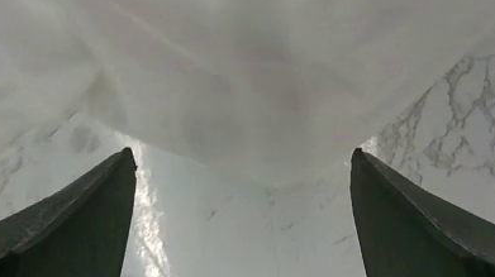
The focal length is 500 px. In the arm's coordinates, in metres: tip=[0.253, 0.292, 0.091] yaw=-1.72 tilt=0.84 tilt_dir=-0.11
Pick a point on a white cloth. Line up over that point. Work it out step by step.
White cloth: at (251, 20)
Spot straight below the gripper: (251, 136)
Error right in the image ≈ 0.000 m
Error up in the image ≈ 0.053 m
Image right, in the arm's axes = (cos(yaw), sin(yaw)) = (cos(-1.72), sin(-1.72)) = (-0.149, -0.989)
Image up, in the arm's axes = (-sin(yaw), cos(yaw)) = (0.989, -0.149)
Move = error right × image right + error up × image up = 0.000 × (-0.149, -0.989) + 0.053 × (0.989, -0.149) = (0.052, -0.008) m
Goal = tip + move = (0.253, 0.292) + (0.052, -0.008) = (0.305, 0.284) m
Distance to move = √(0.052² + (-0.008)²) = 0.053 m
Lined up already (within 0.02 m)? 0.053 ≥ 0.02, so no
